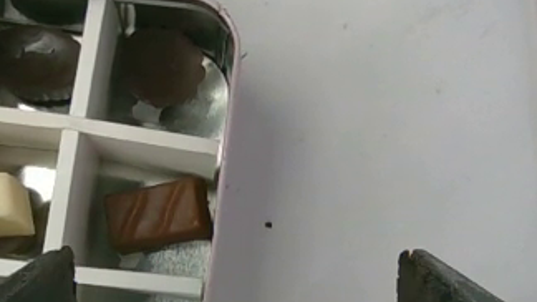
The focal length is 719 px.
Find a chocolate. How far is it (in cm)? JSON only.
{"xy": [158, 211], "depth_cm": 24.0}
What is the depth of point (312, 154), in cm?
27.4
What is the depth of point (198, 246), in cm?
25.8
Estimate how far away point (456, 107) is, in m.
0.281
